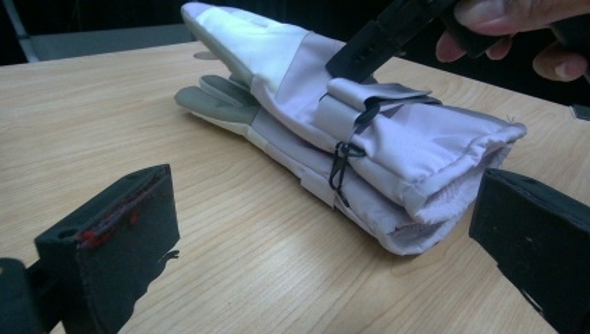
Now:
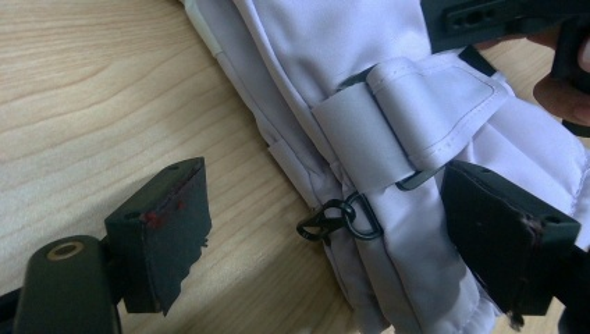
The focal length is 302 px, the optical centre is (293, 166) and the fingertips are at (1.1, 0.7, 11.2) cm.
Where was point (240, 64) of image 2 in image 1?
[276, 141]
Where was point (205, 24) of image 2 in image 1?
[258, 135]
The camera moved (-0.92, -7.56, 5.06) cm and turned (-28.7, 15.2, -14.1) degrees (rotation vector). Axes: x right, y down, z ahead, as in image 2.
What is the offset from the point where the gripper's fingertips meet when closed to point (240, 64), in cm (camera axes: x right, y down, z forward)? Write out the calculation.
Match in image 1: (276, 141)
Lens distortion: small
Without the rotation = (276, 141) rotated by (28.7, -15.2, 14.1) degrees = (210, -56)
Disparity in y = -56 − 64 = -120 px
Pixels from centre = -56 − 166 = -222 px
Depth = (focal length × move down − pixels from centre × move ahead) ÷ disparity = (302 × (-7.56) − (-222) × 5.06) ÷ (-120) = (-2283.12 − (-1123.32)) ÷ (-120) = -1159.8 ÷ (-120) = 9.7 cm
Right of the camera = (x − centre x) × depth ÷ focal length = (240 − 293) × 9.7 ÷ 302 = -1.7 cm
Down from the camera = (y − centre y) × depth ÷ focal length = (64 − 166) × 9.7 ÷ 302 = -3.3 cm
From the fingertips = (right, down, depth) − fingertips = (-1.7, -3.3, 9.7) − (1.1, 0.7, 11.2) = (-2.8, -4.0, -1.5) cm
Between the fingers? no
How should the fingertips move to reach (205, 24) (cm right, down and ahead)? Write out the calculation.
Match in image 1: (258, 135)
Lens distortion: small
Without the rotation = (258, 135) rotated by (28.7, -15.2, 14.1) degrees = (187, -74)
Disparity in y = -74 − 24 = -98 px
Pixels from centre = -74 − 166 = -240 px
Depth = (focal length × move down − pixels from centre × move ahead) ÷ disparity = (302 × (-7.56) − (-240) × 5.06) ÷ (-98) = (-2283.12 − (-1214.4)) ÷ (-98) = -1068.72 ÷ (-98) = 10.9 cm
Right of the camera = (x − centre x) × depth ÷ focal length = (205 − 293) × 10.9 ÷ 302 = -3.2 cm
Down from the camera = (y − centre y) × depth ÷ focal length = (24 − 166) × 10.9 ÷ 302 = -5.1 cm
From the fingertips = (right, down, depth) − fingertips = (-3.2, -5.1, 10.9) − (1.1, 0.7, 11.2) = (-4.3, -5.8, -0.3) cm
Between the fingers? no
